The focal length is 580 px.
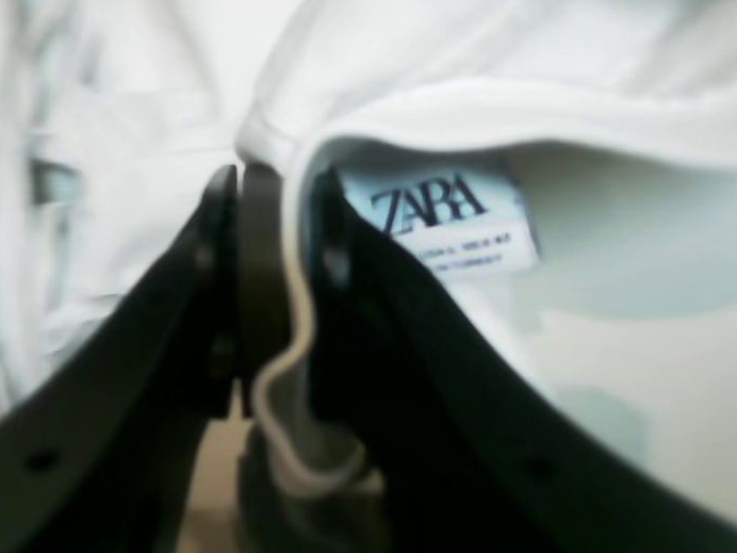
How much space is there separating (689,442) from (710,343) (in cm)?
2.9

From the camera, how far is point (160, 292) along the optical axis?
0.264ft

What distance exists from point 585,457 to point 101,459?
48 mm

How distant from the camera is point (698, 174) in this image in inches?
6.94

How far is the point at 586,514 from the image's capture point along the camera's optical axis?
0.180 ft

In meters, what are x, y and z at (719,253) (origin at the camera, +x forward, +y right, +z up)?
(0.175, 0.095, 0.007)

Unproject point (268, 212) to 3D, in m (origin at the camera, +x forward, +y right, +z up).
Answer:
(0.098, -0.017, 0.011)

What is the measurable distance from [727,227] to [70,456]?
177mm

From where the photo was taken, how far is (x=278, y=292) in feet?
0.306

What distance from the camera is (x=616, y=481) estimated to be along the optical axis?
2.33 inches

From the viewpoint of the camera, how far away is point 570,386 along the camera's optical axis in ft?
0.621

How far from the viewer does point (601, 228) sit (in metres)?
0.184

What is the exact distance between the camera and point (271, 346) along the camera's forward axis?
0.312ft

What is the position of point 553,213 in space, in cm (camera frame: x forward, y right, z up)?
(18.8, 5.5, 2.0)

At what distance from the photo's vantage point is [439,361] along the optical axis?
7.2 cm

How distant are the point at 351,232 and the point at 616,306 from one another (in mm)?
116

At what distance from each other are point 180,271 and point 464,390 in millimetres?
44
